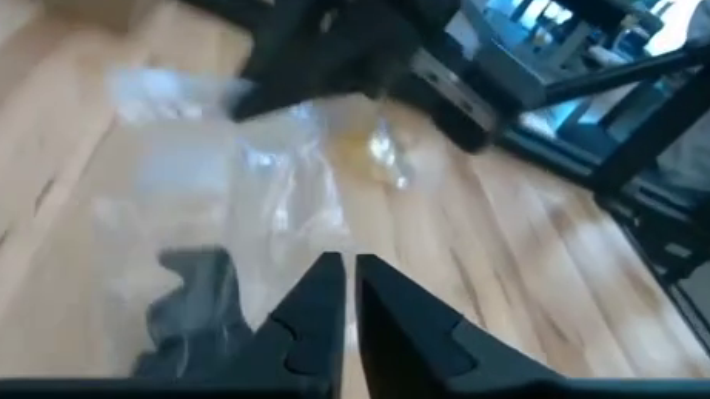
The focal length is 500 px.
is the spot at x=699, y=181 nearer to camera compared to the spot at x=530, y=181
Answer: No
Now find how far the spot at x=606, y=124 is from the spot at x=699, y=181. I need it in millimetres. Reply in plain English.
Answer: Estimated: 454mm.
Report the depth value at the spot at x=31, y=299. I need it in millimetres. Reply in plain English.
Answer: The depth is 208mm.
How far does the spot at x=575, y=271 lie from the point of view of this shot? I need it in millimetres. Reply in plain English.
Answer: It's 510mm away.
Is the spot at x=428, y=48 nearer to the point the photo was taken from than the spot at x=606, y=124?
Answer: Yes
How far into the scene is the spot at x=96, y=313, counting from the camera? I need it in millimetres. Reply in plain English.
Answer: Roughly 221mm from the viewpoint.
